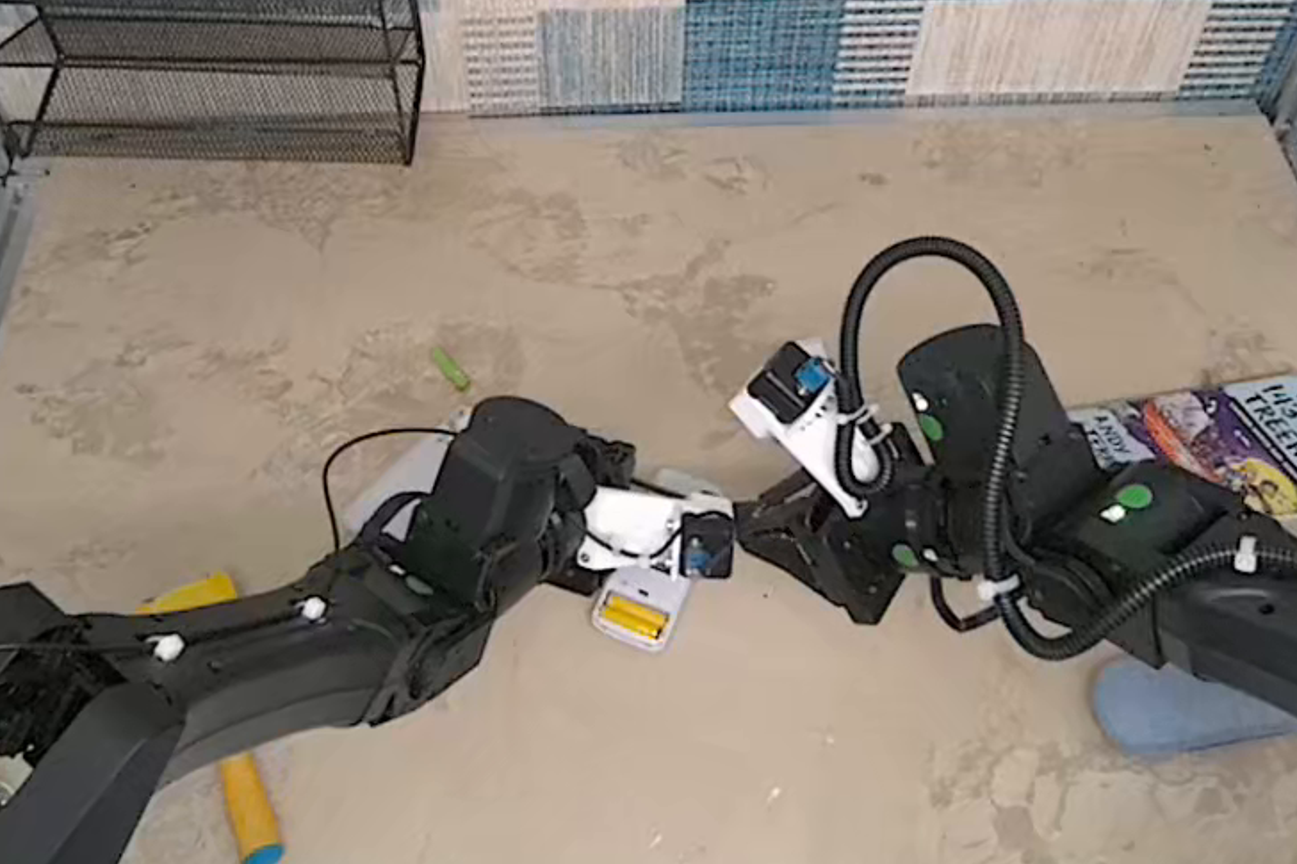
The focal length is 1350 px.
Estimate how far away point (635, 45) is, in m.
1.22
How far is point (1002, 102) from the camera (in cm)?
128.0
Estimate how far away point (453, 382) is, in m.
1.05
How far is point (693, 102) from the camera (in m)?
1.26
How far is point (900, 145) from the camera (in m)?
1.23
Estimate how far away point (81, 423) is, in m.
1.04
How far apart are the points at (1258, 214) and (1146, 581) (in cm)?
70.7
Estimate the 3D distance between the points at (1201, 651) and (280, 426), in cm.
68.1
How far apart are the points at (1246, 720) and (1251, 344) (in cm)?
33.5
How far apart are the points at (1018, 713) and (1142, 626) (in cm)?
33.6
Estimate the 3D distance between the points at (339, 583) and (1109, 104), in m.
0.93
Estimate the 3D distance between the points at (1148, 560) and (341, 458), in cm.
40.8
